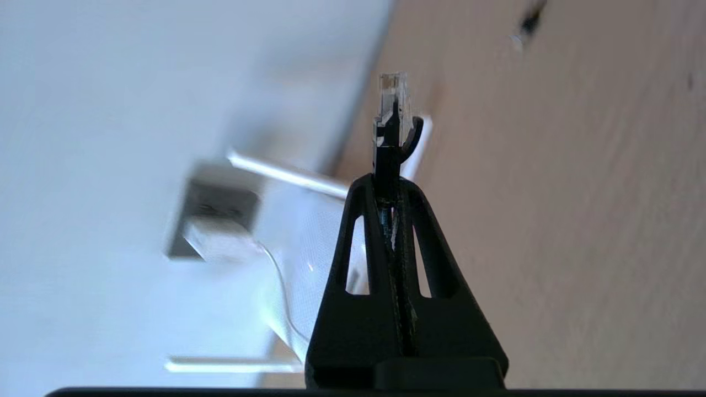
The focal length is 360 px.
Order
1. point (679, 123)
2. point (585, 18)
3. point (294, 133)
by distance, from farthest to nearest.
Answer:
point (294, 133), point (585, 18), point (679, 123)

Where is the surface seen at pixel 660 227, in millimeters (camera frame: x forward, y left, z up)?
(264, -229, -18)

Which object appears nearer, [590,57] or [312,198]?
[590,57]

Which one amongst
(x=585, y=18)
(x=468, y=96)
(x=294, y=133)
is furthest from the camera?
(x=294, y=133)

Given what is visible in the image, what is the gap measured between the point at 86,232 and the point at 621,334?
465mm

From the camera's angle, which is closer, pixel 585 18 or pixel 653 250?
pixel 653 250

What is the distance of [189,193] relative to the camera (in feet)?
1.27

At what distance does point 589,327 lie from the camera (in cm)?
28.7

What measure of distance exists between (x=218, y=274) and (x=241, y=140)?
17.0 cm

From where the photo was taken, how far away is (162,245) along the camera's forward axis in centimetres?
38.9

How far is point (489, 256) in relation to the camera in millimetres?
346

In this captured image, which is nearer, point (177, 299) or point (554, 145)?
point (554, 145)

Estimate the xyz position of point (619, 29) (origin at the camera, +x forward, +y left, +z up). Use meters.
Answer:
(0.295, -0.222, 0.144)

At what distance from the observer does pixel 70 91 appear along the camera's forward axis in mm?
291

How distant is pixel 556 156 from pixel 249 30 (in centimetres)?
32.0

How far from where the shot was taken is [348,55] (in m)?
0.46

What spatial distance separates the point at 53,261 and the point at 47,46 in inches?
7.29

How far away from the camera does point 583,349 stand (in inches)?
11.35

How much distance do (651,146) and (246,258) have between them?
432 mm

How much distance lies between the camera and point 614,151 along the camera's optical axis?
0.29 metres

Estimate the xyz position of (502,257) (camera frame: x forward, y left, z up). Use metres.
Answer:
(0.337, -0.142, -0.050)

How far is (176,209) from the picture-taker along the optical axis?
0.38 metres

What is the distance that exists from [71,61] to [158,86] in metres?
0.06
